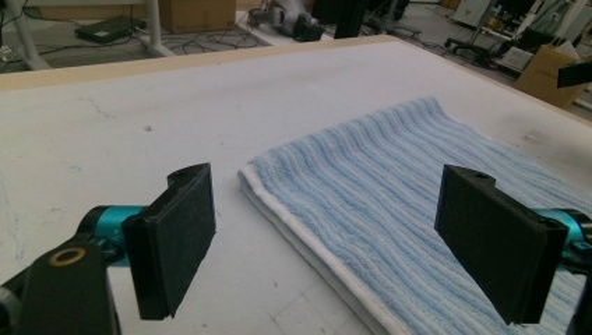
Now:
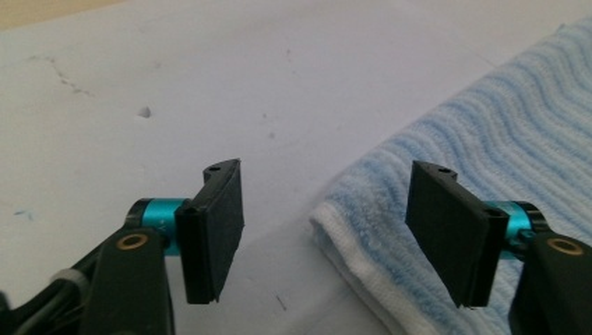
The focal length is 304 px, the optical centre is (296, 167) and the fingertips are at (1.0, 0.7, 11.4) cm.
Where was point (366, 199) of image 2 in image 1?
[267, 163]
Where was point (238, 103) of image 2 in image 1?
[204, 128]
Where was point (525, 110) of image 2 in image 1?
[369, 137]
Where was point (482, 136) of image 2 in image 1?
[339, 145]
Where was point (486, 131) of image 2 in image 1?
[342, 143]
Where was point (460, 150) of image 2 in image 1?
[325, 149]
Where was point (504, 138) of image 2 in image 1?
[354, 148]
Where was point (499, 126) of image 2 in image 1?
[351, 141]
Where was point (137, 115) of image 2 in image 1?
[142, 129]
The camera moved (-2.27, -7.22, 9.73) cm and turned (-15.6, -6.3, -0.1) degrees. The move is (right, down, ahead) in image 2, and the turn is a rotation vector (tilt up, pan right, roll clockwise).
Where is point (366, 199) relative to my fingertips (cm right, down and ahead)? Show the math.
In image 1: (267, 163)
Lens distortion: small
Corrected for the turn = (267, 163) rotated by (15.6, 6.3, 0.1) degrees = (300, 78)
Shift in y = 78 − 199 = -121 px
Pixels from centre = 78 − 167 = -89 px
Depth = (focal length × move down − pixels from centre × move ahead) ÷ shift = (304 × (-7.22) − (-89) × 9.73) ÷ (-121) = (-2194.88 − (-865.97)) ÷ (-121) = -1328.91 ÷ (-121) = 11.0 cm
Right of the camera = (x − centre x) × depth ÷ focal length = (366 − 296) × 11.0 ÷ 304 = 2.5 cm
Down from the camera = (y − centre y) × depth ÷ focal length = (199 − 167) × 11.0 ÷ 304 = 1.2 cm
Offset = (right, down, depth) − fingertips = (2.5, 1.2, 11.0) − (1.0, 0.7, 11.4) = (1.5, 0.5, -0.4) cm
If I closed now, would that point be between the fingertips? yes
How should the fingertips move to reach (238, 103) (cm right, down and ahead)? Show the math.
In image 1: (204, 128)
Lens distortion: small
Corrected for the turn = (204, 128) rotated by (15.6, 6.3, 0.1) degrees = (234, 41)
Shift in y = 41 − 103 = -62 px
Pixels from centre = 41 − 167 = -126 px
Depth = (focal length × move down − pixels from centre × move ahead) ÷ shift = (304 × (-7.22) − (-126) × 9.73) ÷ (-62) = (-2194.88 − (-1225.98)) ÷ (-62) = -968.9 ÷ (-62) = 15.6 cm
Right of the camera = (x − centre x) × depth ÷ focal length = (238 − 296) × 15.6 ÷ 304 = -3.0 cm
Down from the camera = (y − centre y) × depth ÷ focal length = (103 − 167) × 15.6 ÷ 304 = -3.3 cm
Offset = (right, down, depth) − fingertips = (-3.0, -3.3, 15.6) − (1.0, 0.7, 11.4) = (-4.0, -4.0, 4.2) cm
If I closed now, would that point be between the fingertips? no
